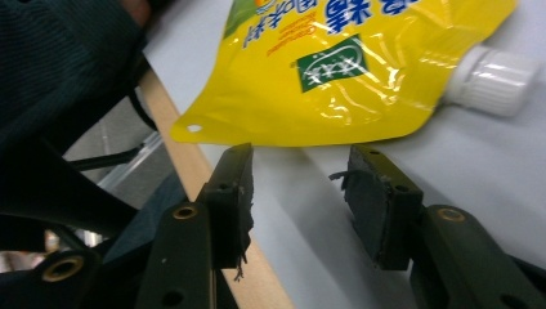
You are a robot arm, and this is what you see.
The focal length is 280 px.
Compare the depth of the dark sleeve located at [58, 71] and the spot at [231, 67]; which is closer to the camera? Tell me briefly.
Answer:
The spot at [231, 67] is closest.
Give me the depth of the spot at [332, 213]. Tell me briefly.
Answer:
It's roughly 0.121 meters from the lens.
is the spot at [70, 193] nearer to camera compared to the spot at [327, 21]
Reply YES or NO.
Answer:
NO
which one is more distant the spot at [496, 252] or the spot at [317, 122]
Tell me briefly.
Answer:
That would be the spot at [317, 122].
Along the viewing direction, how far away is the spot at [347, 120]? Tell me briefly.
Answer:
About 0.125 meters from the camera.
Q: distance between the spot at [70, 193] and the dark sleeve located at [58, 71]? Tell me briefly.
Answer:
The distance is about 0.166 meters.
Measure the spot at [317, 122] to the spot at [347, 120], straight line. Tell me briefly.
Answer:
approx 0.014 meters
